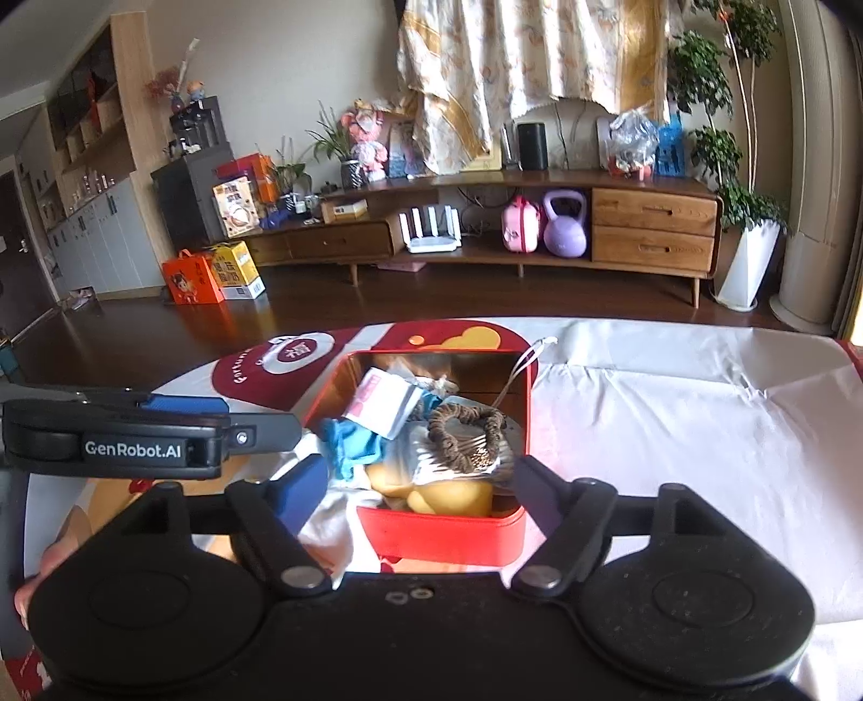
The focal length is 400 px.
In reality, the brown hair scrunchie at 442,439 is 4.9 centimeters wide.
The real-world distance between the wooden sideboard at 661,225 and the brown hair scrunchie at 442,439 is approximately 137.7 centimeters.
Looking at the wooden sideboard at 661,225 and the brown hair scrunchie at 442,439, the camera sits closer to the brown hair scrunchie.
